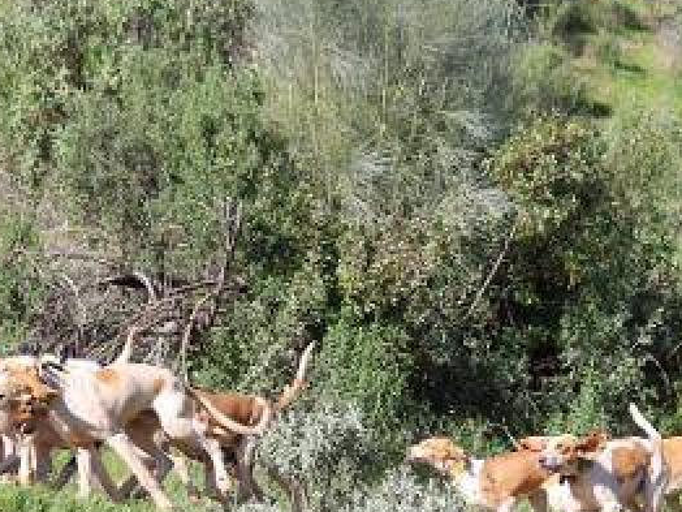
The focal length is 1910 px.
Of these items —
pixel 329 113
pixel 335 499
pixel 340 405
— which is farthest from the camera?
pixel 329 113

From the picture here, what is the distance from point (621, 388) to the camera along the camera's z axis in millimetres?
18757

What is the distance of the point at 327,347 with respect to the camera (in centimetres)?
1843

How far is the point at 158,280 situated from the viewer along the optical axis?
778 inches

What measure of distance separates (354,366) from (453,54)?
493 centimetres

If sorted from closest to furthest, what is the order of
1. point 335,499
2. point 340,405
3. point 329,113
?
point 335,499 < point 340,405 < point 329,113

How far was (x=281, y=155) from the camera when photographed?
19816mm

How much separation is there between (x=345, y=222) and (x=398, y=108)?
2.18 metres

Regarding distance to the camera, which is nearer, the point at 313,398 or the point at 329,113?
the point at 313,398

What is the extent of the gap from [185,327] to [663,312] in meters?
4.86

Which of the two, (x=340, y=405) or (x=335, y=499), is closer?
(x=335, y=499)

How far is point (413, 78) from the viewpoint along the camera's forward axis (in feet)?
69.5

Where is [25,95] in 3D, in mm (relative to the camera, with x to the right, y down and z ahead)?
(-3574, -1811, 22098)

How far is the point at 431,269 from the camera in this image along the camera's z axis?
61.2 ft

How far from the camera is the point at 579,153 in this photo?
752 inches

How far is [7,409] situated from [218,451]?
1493 millimetres

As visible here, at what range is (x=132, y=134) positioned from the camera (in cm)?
2045

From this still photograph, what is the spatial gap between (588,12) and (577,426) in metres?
12.8

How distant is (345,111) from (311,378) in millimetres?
3726

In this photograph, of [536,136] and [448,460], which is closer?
[448,460]

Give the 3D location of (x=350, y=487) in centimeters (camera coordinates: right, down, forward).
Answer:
(7, 162, 1332)

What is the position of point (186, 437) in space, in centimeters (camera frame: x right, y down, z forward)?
(-109, 128, 1357)

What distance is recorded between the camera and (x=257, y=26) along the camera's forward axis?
75.2ft
